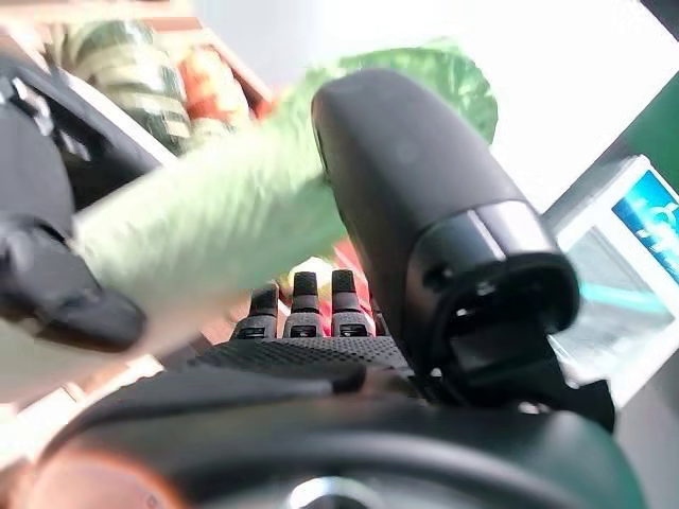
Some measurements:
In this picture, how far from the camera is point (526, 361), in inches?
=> 2.1 in
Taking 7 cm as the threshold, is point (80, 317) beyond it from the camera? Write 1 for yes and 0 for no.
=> 1
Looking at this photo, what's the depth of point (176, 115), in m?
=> 0.422 m
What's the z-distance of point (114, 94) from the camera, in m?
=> 0.386 m
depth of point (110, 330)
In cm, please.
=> 15.0 cm
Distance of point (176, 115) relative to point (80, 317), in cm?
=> 36.3 cm
